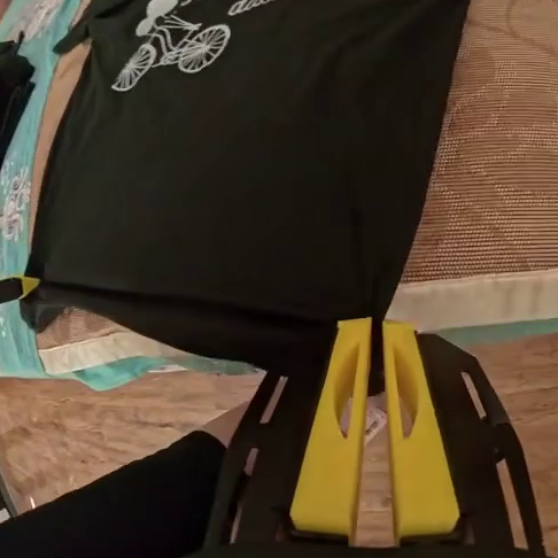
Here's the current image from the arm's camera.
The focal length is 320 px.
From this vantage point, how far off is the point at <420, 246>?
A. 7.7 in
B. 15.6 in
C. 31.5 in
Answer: A
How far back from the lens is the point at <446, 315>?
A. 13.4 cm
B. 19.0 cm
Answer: B
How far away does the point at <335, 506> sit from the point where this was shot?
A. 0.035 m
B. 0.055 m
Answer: B
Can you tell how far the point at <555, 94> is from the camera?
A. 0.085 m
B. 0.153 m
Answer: B
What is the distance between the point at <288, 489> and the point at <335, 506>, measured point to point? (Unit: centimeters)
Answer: 1.1 cm
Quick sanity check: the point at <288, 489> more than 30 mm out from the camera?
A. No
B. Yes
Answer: B
